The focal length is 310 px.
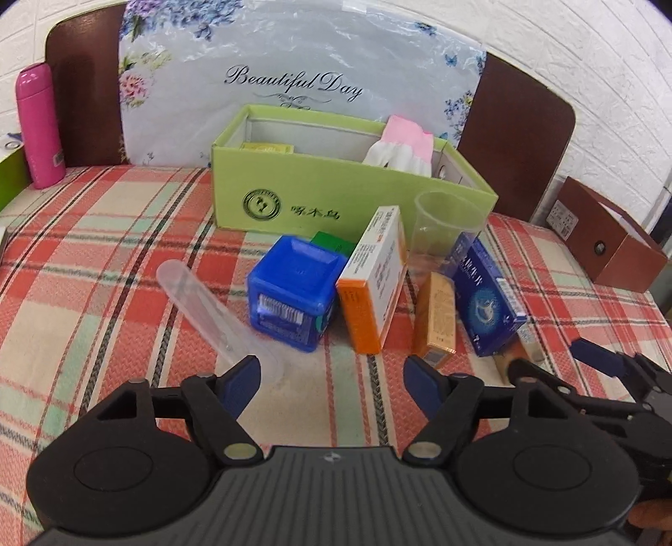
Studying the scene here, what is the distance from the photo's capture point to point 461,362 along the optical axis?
0.243 metres

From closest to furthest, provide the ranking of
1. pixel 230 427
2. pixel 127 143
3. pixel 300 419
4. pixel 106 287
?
pixel 230 427, pixel 300 419, pixel 106 287, pixel 127 143

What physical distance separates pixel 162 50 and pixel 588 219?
2.269 ft

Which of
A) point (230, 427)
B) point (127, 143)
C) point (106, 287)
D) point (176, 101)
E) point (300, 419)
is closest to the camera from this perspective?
point (230, 427)

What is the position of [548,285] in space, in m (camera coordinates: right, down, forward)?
(0.297, 0.002, 0.354)

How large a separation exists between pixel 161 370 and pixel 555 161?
2.011 ft

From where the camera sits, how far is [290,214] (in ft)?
0.944

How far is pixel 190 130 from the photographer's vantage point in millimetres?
357

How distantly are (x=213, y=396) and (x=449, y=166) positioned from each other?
0.397m

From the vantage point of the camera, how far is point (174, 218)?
0.294 meters

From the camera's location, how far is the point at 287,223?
11.62 inches

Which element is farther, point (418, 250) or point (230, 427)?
point (418, 250)

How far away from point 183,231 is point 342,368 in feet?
0.662

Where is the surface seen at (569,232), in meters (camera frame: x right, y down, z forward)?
(0.432, -0.094, 0.442)

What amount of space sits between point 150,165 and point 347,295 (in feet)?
1.219

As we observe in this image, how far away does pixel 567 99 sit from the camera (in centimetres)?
34.3

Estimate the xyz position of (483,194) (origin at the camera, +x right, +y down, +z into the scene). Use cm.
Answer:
(15.0, -8.9, 27.4)

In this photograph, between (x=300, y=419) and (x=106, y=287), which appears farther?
(x=106, y=287)

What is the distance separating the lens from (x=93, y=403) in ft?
0.506

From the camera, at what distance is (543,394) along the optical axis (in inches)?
3.06

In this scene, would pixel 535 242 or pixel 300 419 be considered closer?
pixel 300 419

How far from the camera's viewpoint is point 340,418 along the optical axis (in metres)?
0.191

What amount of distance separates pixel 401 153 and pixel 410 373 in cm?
28.4
